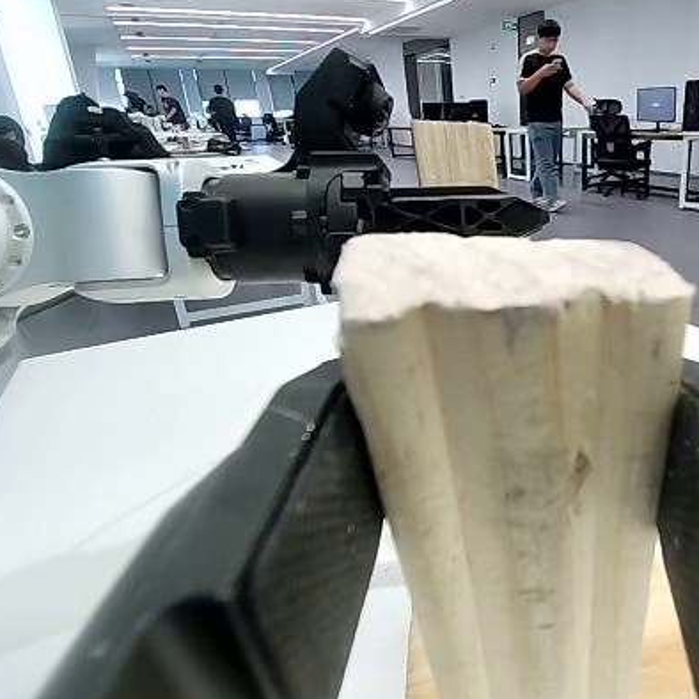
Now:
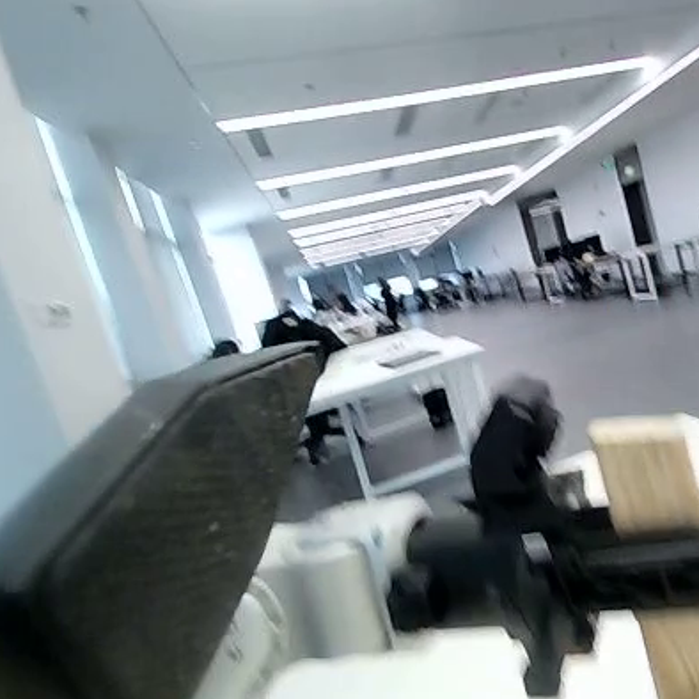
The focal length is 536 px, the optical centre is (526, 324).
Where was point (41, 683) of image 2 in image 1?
on the gripper
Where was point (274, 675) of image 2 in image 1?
[10, 368]
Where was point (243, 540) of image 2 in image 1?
on the gripper
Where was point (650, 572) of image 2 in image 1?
moved
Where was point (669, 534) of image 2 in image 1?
moved
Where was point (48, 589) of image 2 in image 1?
on the gripper
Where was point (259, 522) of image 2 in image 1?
on the gripper
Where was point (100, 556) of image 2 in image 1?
on the gripper
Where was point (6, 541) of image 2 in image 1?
on the gripper
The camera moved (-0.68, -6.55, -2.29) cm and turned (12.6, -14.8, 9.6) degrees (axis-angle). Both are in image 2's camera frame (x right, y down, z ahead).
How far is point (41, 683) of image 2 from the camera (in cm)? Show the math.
In image 1: it moves with the camera, so can't triangulate
Depth ~ 4.5 cm
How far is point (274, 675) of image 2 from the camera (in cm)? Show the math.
In image 1: (10, 368)
Lens distortion: small
Corrected for the turn = (10, 368) rotated by (-12.6, 14.8, -9.6) degrees = (229, 537)
Disparity in y = 537 - 675 = -138 px
Pixels from centre = 537 - 324 = 213 px
Depth = (focal length * move down - pixels from centre * move ahead) / disparity = (536 * (-6.55) - 213 * (-2.29)) / (-138) = (-3510.8 - (-487.77)) / (-138) = -3023.03 / (-138) = 21.9 cm
